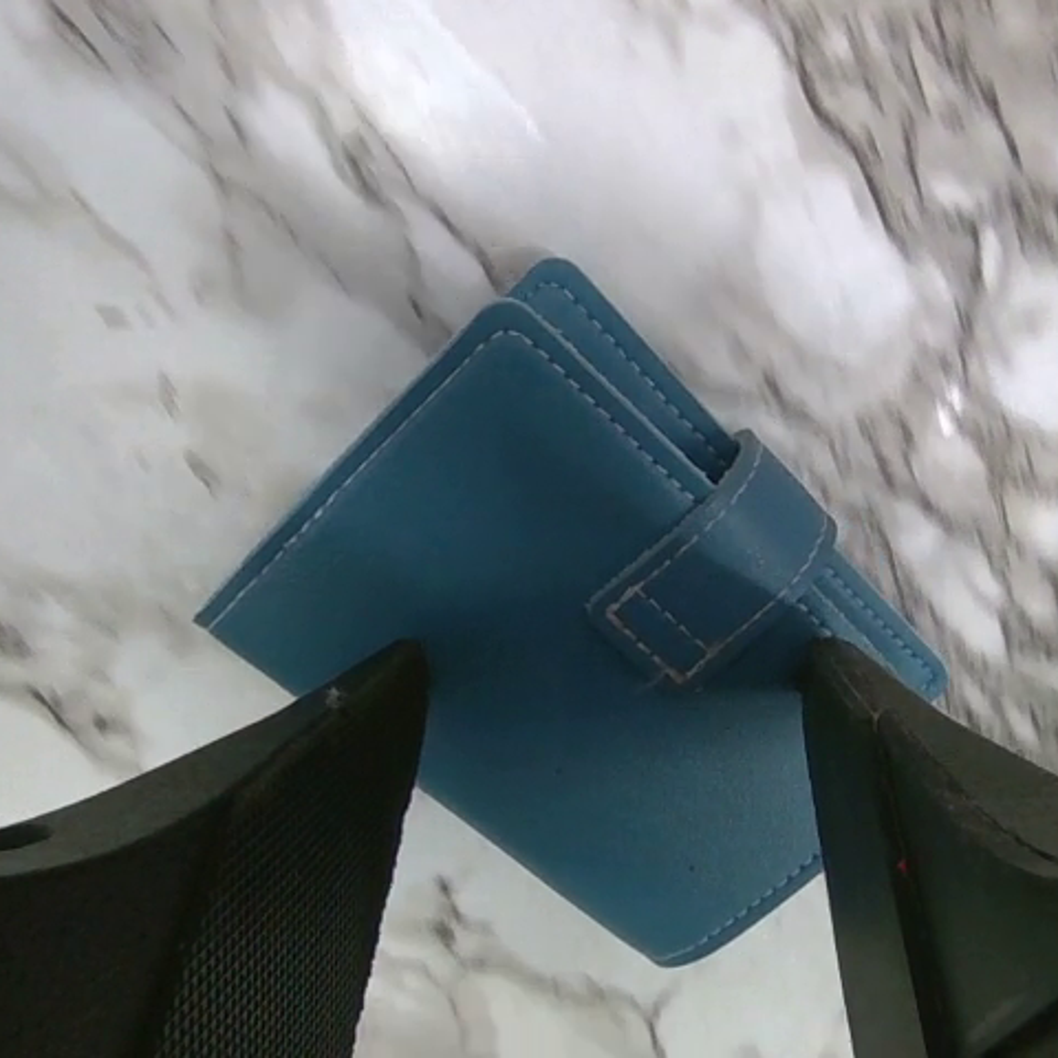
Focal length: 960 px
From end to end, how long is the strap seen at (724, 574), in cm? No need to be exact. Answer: 4
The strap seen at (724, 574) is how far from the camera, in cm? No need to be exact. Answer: 14
